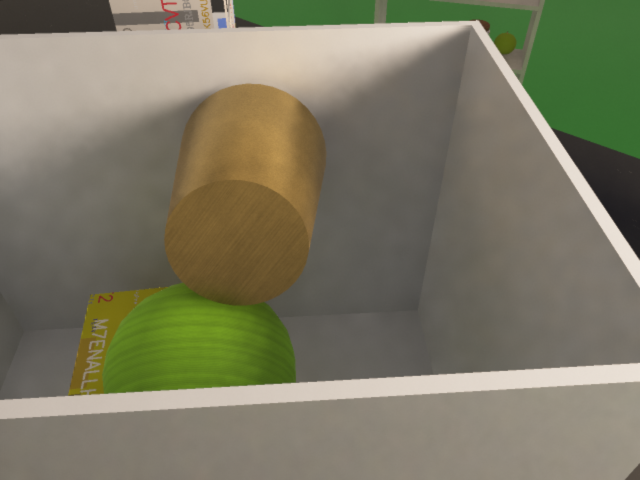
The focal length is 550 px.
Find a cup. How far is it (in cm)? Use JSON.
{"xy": [245, 195], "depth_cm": 19.8}
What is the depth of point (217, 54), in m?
0.268
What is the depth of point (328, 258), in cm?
37.1
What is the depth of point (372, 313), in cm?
41.3
